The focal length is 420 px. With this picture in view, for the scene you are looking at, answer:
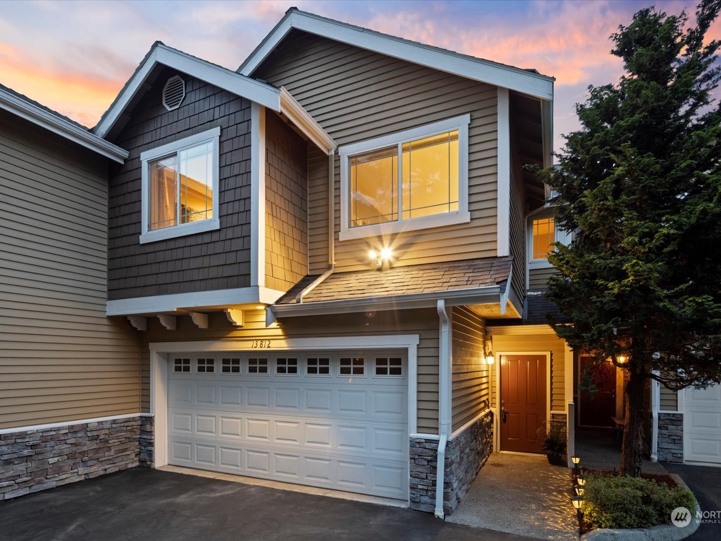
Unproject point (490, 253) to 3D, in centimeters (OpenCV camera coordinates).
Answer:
(179, -23, 568)

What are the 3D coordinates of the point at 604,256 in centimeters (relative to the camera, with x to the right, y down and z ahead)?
(286, -16, 483)

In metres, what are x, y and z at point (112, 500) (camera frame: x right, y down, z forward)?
(-3.30, 3.06, 5.58)

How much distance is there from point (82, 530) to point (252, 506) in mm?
1840

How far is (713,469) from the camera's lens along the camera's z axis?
6.84m

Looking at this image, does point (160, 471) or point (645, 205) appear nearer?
point (645, 205)

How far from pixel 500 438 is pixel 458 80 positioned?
655cm

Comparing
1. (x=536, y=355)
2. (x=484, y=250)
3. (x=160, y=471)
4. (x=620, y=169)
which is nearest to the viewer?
(x=620, y=169)

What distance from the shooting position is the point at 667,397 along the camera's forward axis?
7284mm

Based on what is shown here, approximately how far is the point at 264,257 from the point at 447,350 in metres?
2.71

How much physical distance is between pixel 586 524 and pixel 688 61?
215 inches

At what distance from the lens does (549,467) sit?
7.01 meters

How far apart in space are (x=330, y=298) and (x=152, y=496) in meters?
3.65

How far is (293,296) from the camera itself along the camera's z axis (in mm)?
5938

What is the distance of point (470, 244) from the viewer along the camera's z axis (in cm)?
583

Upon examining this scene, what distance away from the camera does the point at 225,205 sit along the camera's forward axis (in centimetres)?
594

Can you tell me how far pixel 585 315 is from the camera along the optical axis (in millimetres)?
4960

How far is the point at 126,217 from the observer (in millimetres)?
6921

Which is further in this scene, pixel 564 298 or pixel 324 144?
pixel 324 144

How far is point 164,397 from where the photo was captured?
7.37 metres

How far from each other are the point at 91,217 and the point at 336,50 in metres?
4.95

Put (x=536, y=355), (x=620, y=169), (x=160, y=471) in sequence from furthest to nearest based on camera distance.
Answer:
(x=536, y=355) > (x=160, y=471) > (x=620, y=169)

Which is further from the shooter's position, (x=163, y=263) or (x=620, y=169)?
(x=163, y=263)
